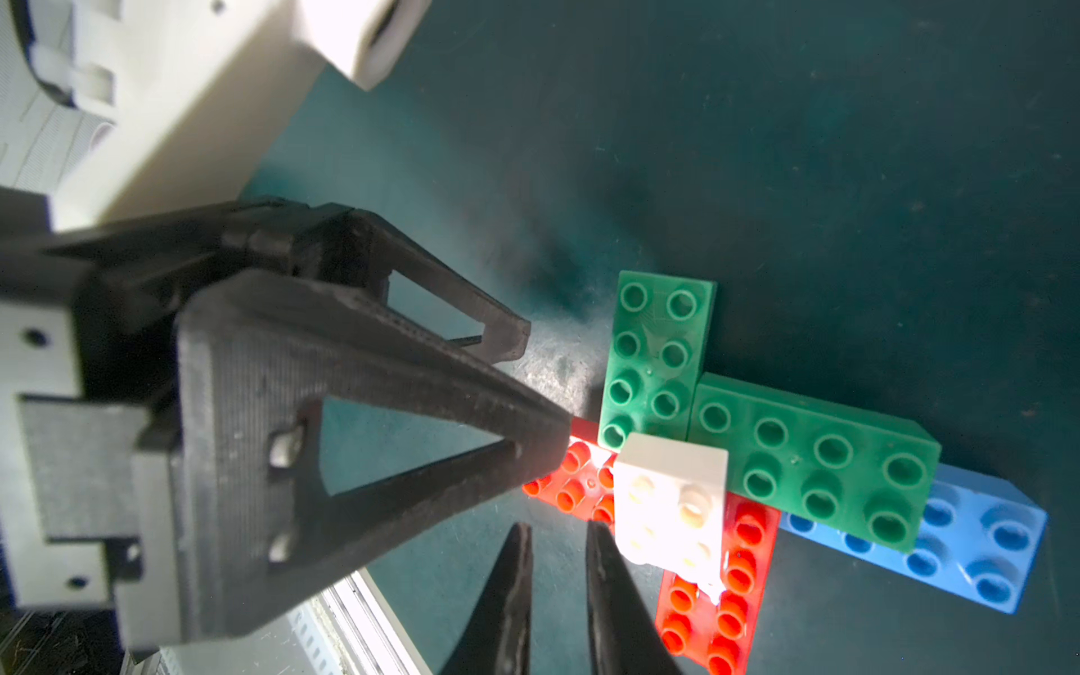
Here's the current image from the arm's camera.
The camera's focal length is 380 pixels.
Which way should I push the white square brick near column 669, row 474 to get it closer to the blue brick near column 980, row 530: left or right, from the camera's view?
right

Drag the blue brick near column 980, row 530 horizontally toward the nearest side edge of the frame. Which of its sides is at the front, right or left?
right

